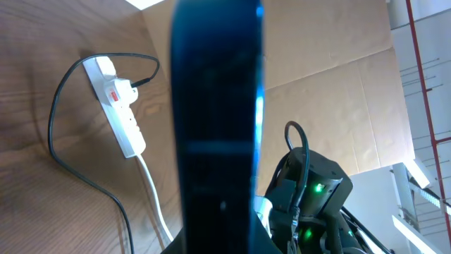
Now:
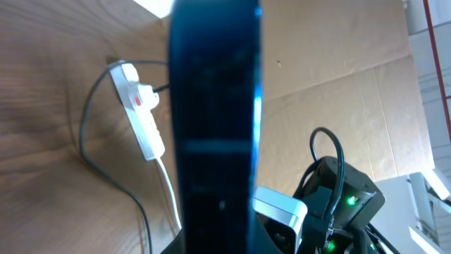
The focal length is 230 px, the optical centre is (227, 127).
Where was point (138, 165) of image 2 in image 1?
[117, 163]
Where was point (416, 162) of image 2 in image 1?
[398, 153]
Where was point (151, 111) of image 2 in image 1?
[130, 106]
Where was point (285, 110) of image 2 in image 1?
[271, 104]
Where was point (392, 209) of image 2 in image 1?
[376, 199]
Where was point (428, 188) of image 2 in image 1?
[409, 178]
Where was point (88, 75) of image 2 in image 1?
[58, 68]
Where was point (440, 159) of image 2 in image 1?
[420, 149]
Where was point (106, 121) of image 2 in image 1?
[79, 118]
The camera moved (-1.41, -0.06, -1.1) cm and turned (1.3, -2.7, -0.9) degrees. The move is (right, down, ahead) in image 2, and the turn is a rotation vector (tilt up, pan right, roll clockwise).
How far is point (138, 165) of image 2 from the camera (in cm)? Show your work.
In image 1: (117, 163)
Lens distortion: small
Without the rotation = (117, 163) rotated by (-1.3, 2.7, 0.9) degrees = (129, 166)
Disparity in x = 129 - 138 = -9 px, too small to triangulate
Estimated depth ≈ 45.1 cm
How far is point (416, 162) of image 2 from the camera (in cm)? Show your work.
In image 1: (398, 153)
Lens distortion: small
Without the rotation = (398, 153) rotated by (-1.3, 2.7, 0.9) degrees = (416, 162)
Disparity in x = 416 - 416 = 0 px, too small to triangulate
Estimated depth ≈ 82.2 cm
